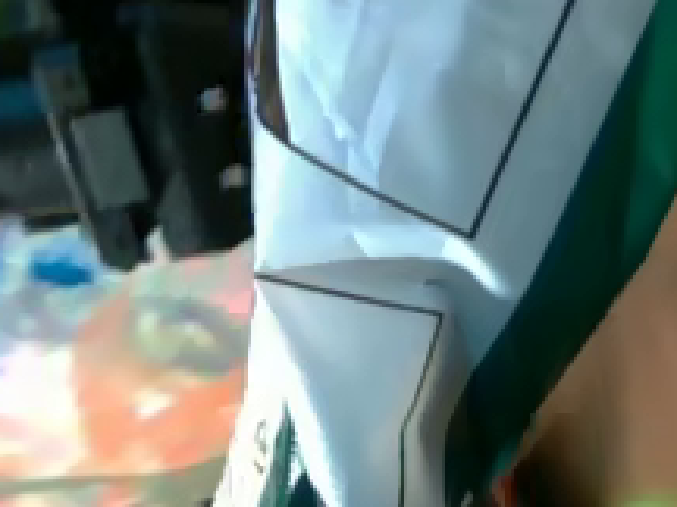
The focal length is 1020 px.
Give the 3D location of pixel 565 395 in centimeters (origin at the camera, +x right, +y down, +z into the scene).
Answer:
(10.8, 6.7, 48.8)

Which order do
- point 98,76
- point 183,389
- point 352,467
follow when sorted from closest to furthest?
point 352,467
point 98,76
point 183,389

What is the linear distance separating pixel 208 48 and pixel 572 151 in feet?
0.66

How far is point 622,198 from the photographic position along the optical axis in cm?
8.8

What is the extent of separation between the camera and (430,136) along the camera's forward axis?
0.09 m

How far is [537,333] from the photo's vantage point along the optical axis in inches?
3.54

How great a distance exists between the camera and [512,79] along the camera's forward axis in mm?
85

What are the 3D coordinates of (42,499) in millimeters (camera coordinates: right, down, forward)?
(-340, 281, 1206)

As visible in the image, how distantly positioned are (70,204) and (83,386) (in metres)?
0.87

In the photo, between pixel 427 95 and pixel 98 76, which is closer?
pixel 427 95

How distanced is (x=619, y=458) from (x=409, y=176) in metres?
0.38

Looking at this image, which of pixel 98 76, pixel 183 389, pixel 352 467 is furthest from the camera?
pixel 183 389

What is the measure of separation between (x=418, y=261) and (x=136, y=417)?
1.12 meters

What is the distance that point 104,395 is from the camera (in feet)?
3.76

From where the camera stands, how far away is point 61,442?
1.17 meters

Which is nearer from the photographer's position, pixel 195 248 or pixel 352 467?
pixel 352 467

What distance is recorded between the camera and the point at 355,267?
0.290ft

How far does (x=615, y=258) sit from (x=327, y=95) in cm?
2.9

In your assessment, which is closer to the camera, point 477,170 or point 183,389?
point 477,170

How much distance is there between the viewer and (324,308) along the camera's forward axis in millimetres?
89

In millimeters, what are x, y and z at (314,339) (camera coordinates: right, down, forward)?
(-2, 7, 88)

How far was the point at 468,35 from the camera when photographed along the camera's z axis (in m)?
0.09
